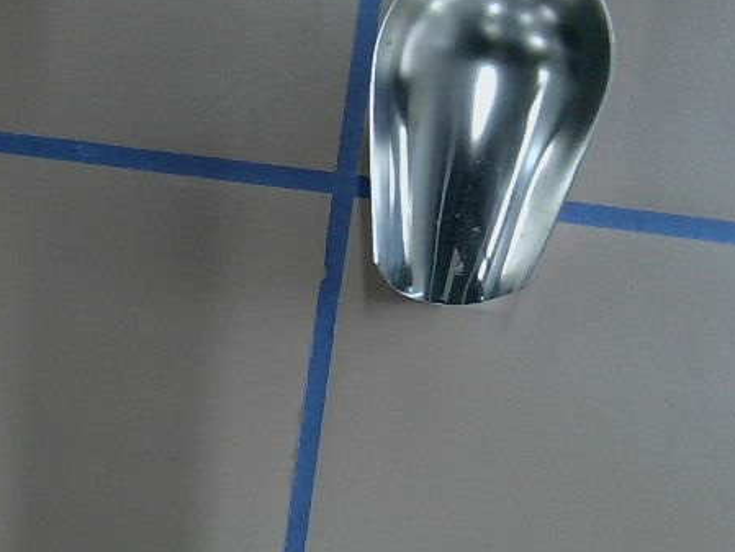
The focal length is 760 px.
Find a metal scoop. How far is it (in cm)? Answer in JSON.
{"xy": [495, 53], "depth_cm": 31.4}
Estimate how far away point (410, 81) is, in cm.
32.3
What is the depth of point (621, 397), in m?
0.353
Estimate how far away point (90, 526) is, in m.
0.363
